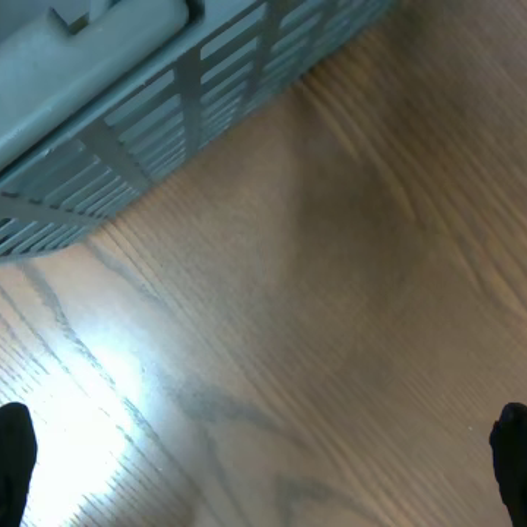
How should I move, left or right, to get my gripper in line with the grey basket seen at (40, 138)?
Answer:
left
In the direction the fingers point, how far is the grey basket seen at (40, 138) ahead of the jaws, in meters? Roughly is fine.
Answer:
0.05 m
